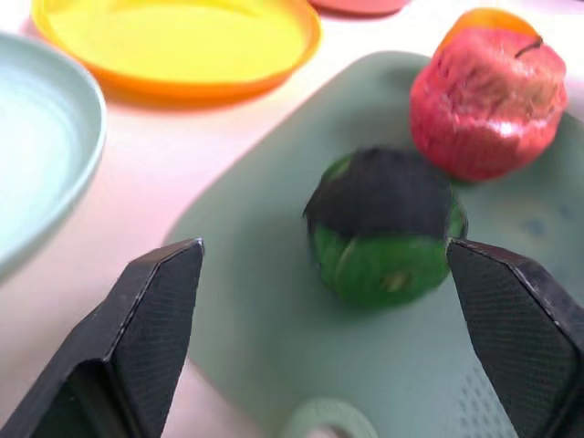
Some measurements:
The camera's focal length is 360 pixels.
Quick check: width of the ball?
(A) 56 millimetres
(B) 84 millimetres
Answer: A
